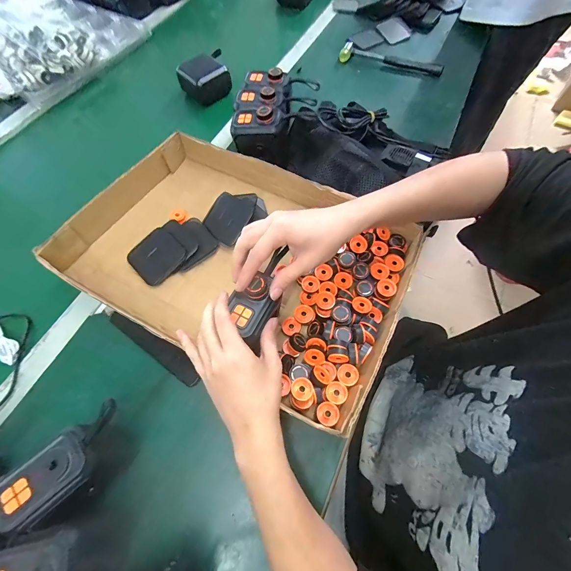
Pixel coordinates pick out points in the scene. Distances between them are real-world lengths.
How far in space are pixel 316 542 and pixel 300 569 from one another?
0.92 inches

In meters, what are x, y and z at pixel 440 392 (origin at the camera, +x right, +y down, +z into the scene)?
(0.195, 0.134, 0.358)

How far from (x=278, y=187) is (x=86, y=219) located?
302 millimetres

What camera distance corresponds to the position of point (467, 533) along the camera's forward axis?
0.238 metres

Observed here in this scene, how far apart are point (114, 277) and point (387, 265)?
404mm

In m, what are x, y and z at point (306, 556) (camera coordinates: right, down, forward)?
(0.018, 0.237, 0.250)

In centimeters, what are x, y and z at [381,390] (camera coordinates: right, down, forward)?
(16.8, 18.4, 50.0)

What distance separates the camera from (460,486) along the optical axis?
0.275 meters

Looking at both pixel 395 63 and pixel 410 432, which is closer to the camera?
pixel 410 432

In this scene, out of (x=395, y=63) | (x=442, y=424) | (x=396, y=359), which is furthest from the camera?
(x=395, y=63)

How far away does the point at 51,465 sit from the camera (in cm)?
26.2

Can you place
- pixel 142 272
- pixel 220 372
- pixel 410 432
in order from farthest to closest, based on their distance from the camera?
1. pixel 142 272
2. pixel 410 432
3. pixel 220 372

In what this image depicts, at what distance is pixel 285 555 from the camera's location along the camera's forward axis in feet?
0.828

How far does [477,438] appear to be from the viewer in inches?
10.65

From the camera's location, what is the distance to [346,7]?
79.6 cm

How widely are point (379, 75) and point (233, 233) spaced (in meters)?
0.552

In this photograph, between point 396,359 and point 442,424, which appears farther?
point 396,359

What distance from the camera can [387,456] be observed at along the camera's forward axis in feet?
1.313

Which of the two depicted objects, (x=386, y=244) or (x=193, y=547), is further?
(x=386, y=244)

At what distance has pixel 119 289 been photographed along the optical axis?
418mm

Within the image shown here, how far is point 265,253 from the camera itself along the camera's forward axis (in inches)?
11.58

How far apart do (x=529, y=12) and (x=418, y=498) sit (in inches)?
59.58

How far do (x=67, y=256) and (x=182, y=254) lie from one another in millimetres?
159
